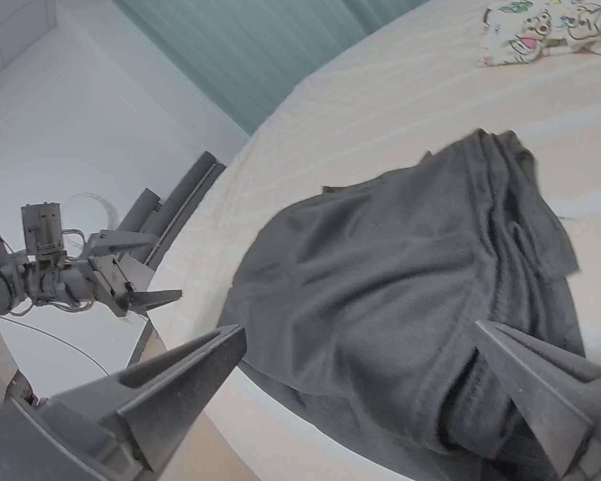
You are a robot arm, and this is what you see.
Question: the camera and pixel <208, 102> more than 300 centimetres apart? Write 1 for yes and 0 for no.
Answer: 0

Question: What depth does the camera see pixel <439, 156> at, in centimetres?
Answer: around 15.8 centimetres

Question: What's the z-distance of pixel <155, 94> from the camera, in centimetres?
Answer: around 198.7 centimetres

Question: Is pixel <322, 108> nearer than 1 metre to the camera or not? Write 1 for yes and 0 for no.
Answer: 1

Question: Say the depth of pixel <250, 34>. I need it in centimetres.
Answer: around 149.0 centimetres

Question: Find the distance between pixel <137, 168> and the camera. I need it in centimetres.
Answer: around 217.2 centimetres

